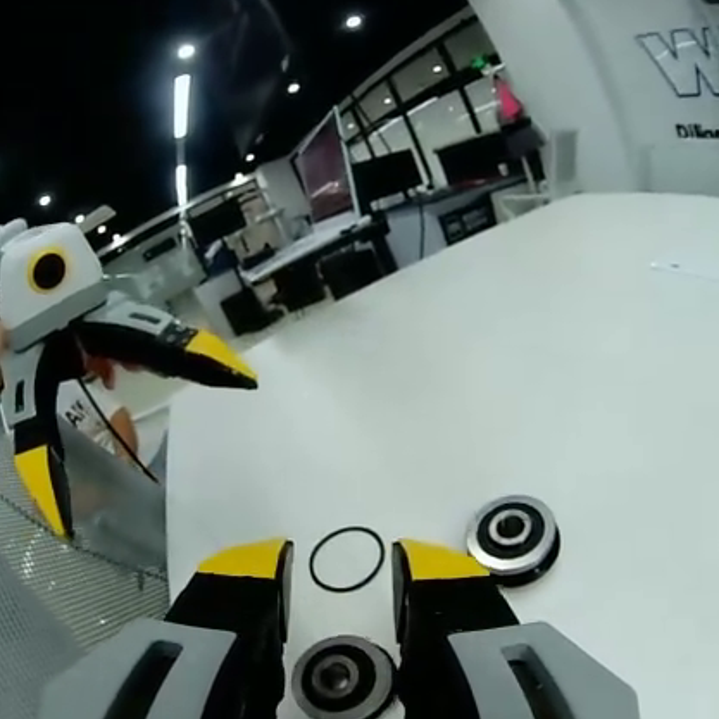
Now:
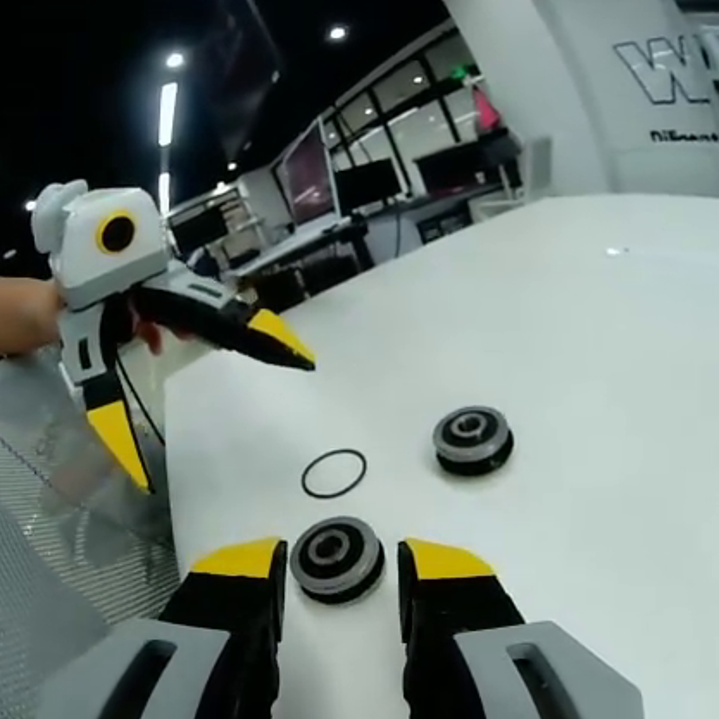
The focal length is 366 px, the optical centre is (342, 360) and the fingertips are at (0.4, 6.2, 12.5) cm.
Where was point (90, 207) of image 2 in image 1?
[21, 247]
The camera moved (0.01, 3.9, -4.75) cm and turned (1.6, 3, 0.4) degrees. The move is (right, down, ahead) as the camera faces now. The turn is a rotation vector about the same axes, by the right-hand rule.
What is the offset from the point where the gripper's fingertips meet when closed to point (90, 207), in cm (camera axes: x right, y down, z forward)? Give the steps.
Same point in image 1: (21, 247)
Lens distortion: too large to triangulate
Estimated depth: about 15.7 cm
Right of the camera: about -14.2 cm
Down from the camera: about -8.7 cm
Offset = (right, down, depth) - fingertips = (-14.2, -8.7, 15.7) - (0.4, 6.2, 12.5) = (-14.6, -14.9, 3.2) cm
Between the fingers? no
